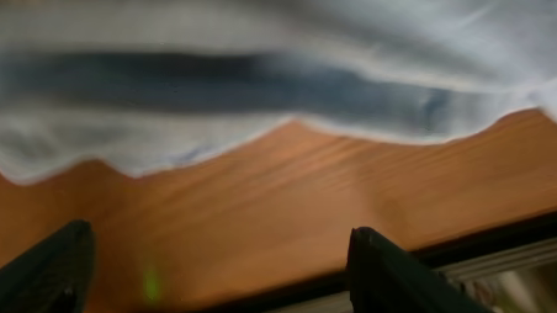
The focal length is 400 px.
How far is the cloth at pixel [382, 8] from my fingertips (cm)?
11.4 centimeters.
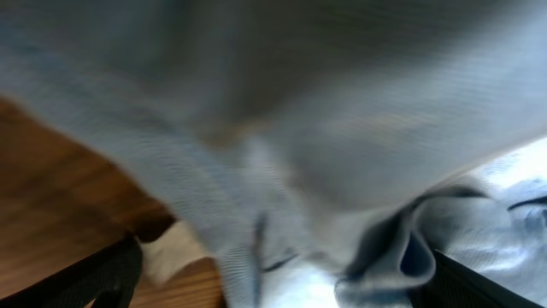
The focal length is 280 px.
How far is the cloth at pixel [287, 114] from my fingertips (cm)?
5.3 centimeters.
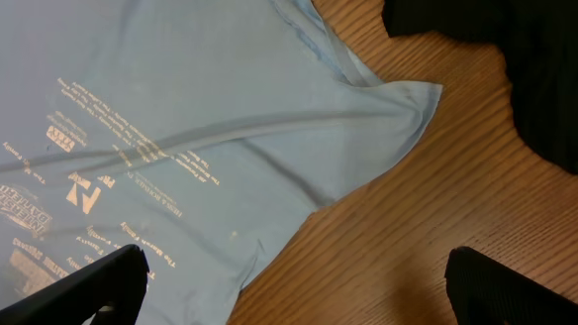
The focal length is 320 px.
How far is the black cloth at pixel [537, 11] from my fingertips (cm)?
29.9 centimeters.
